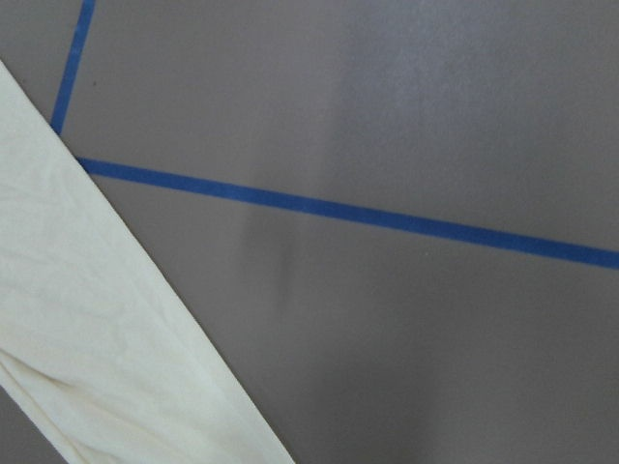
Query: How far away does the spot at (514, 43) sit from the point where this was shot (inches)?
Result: 10.7 in
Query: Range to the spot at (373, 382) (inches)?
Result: 10.2 in
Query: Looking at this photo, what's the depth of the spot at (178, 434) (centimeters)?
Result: 27.0 cm
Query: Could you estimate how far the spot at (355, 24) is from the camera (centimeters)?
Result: 28.5 cm
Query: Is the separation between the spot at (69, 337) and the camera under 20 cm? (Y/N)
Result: N
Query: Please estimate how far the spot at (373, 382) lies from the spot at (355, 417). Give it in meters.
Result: 0.023 m
